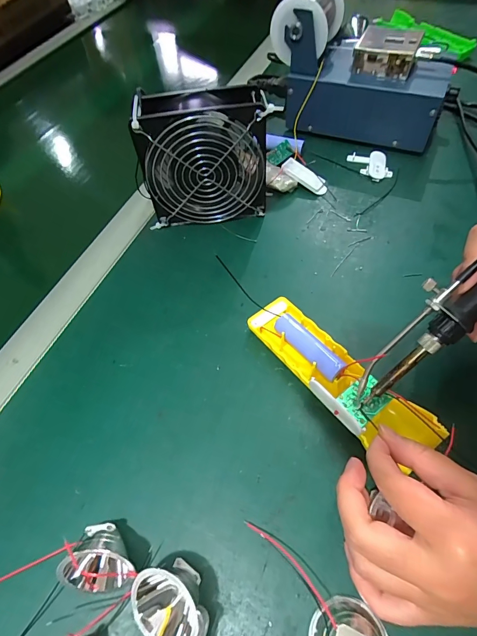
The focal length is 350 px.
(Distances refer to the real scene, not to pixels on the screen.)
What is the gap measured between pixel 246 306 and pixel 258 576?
0.682 feet

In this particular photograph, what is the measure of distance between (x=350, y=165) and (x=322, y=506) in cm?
37.9

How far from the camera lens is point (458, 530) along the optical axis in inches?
6.72

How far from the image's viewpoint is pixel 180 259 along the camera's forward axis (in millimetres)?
374

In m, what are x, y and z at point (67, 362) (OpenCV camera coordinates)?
(-0.153, 0.040, 0.315)

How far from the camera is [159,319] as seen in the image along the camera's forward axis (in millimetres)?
335

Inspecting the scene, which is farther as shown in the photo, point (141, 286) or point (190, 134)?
point (141, 286)

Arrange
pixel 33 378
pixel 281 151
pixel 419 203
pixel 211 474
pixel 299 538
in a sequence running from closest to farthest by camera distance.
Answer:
pixel 299 538 < pixel 211 474 < pixel 33 378 < pixel 419 203 < pixel 281 151

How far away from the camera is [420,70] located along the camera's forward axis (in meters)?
0.40

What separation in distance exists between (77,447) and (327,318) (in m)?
0.24

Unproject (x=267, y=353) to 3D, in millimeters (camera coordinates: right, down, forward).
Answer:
(25, 31, 305)

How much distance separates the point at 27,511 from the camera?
0.826ft

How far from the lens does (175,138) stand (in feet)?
1.04

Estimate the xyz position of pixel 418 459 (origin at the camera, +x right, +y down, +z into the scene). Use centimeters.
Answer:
(11.0, 8.6, 21.6)

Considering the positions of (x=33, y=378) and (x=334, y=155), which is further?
(x=334, y=155)

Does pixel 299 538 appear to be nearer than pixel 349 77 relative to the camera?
Yes

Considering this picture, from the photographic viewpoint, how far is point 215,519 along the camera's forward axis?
0.794ft

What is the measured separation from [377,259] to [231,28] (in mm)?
845

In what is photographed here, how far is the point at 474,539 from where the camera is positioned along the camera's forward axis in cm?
16.7

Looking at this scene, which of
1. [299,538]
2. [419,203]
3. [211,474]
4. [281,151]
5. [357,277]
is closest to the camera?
[299,538]

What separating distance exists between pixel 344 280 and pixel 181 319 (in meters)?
0.16

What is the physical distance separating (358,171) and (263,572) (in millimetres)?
414

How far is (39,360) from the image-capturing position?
0.32 metres
